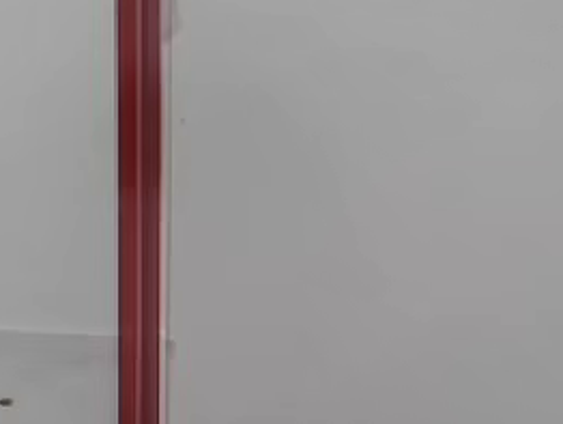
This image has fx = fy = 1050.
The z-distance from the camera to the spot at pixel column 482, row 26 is 25.5 cm.
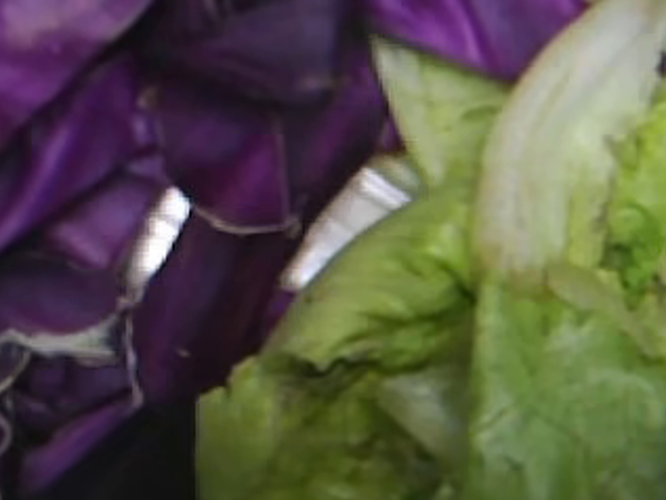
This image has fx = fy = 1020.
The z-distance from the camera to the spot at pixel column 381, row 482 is 14.7 cm.
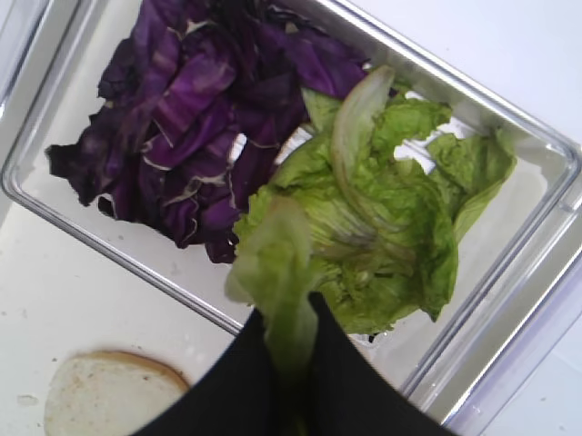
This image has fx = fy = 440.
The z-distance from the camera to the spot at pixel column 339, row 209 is 21.0 cm.
